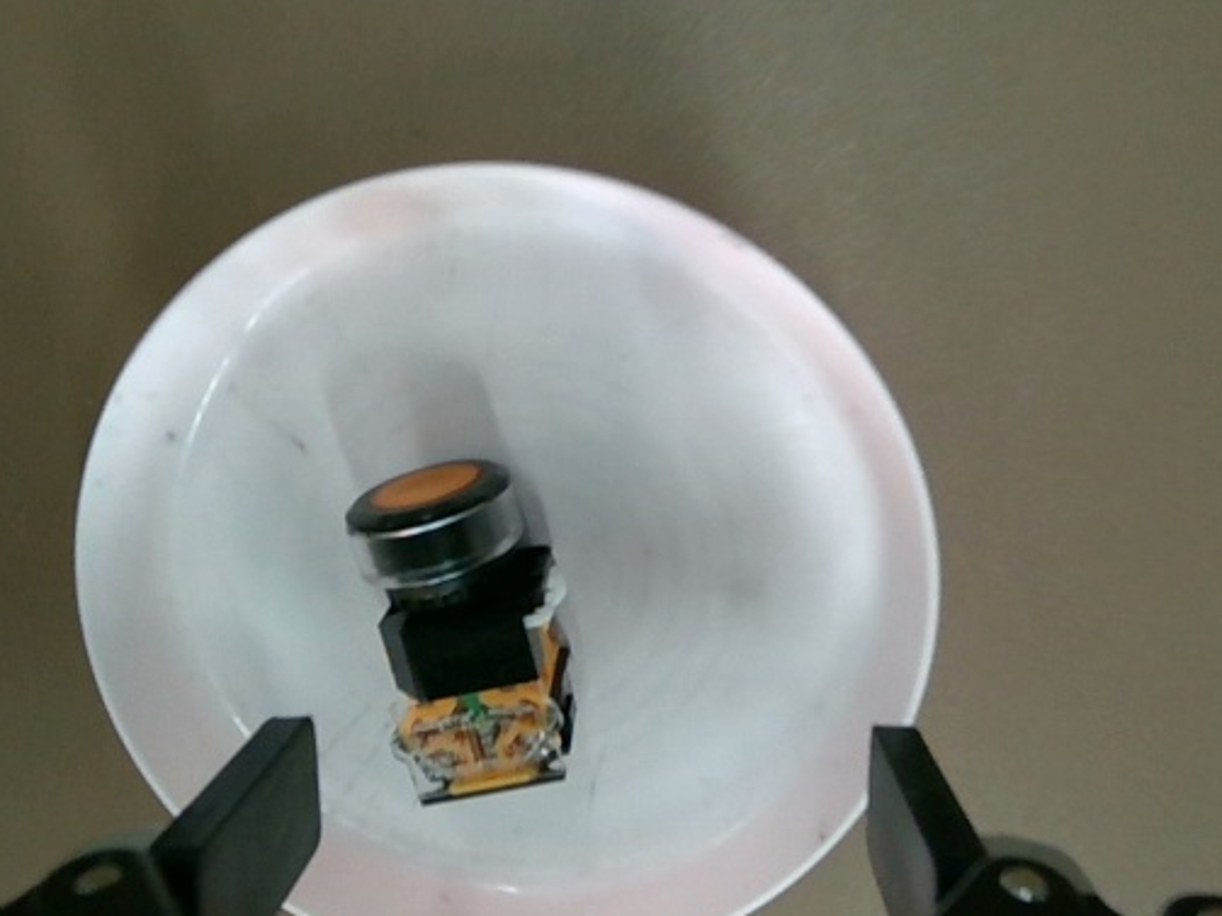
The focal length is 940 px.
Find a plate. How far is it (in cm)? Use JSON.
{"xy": [853, 450], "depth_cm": 20.7}
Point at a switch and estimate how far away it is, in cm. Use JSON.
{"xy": [453, 606], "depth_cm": 19.4}
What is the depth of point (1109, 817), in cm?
23.6
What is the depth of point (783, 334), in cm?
20.0
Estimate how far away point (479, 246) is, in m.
0.200
